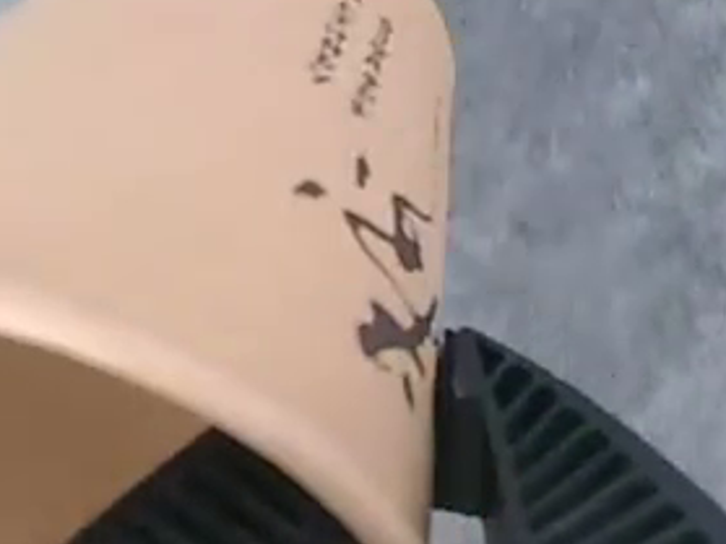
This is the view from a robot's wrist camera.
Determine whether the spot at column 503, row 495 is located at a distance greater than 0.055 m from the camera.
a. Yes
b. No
a
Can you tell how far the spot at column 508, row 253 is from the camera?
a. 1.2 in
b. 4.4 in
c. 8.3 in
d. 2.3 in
c
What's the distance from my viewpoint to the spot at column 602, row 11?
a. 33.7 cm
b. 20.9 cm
b
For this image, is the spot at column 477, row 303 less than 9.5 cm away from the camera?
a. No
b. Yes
a
